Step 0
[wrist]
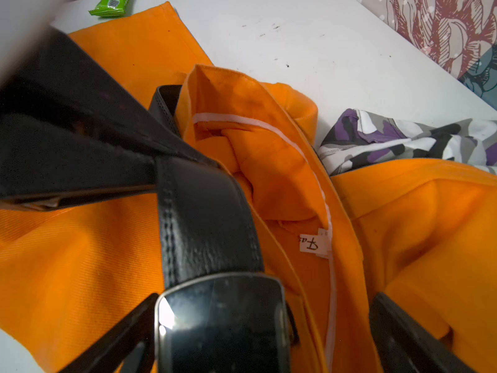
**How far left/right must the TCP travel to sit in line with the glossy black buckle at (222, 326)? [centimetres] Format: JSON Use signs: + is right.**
{"right_cm": -1.4}

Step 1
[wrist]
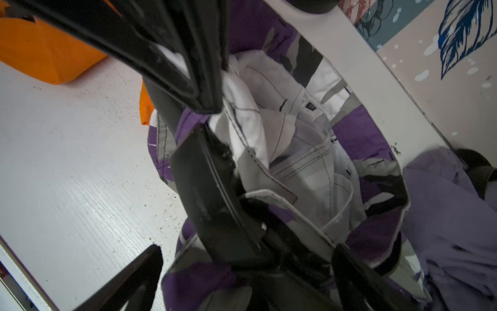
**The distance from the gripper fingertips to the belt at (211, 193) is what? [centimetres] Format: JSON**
{"result_cm": 3.9}

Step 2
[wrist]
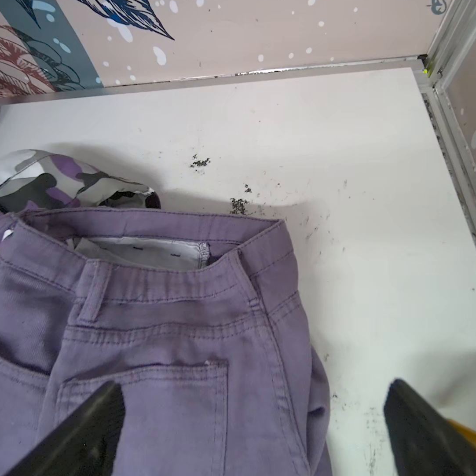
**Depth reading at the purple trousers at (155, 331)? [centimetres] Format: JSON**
{"result_cm": 25.9}

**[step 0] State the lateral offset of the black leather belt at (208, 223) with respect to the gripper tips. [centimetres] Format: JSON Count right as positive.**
{"right_cm": -2.2}

